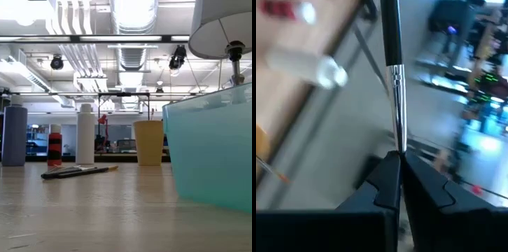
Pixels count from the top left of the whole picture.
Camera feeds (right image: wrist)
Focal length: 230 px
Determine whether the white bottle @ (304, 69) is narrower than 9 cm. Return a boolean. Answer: True
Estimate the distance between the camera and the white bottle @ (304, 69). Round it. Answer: Around 38 cm.
